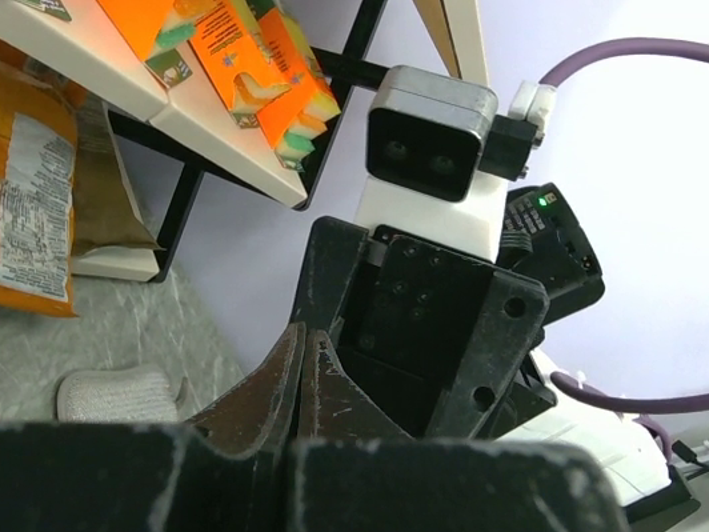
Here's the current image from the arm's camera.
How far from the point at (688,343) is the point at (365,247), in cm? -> 70.5 cm
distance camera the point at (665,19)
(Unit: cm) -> 61.1 cm
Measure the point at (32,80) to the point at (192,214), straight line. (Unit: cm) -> 31.7 cm
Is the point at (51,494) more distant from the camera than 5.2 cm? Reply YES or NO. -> NO
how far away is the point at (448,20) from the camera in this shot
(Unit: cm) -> 36.3 cm
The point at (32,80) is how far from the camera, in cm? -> 43.6 cm
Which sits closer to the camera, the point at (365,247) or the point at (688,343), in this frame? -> The point at (365,247)
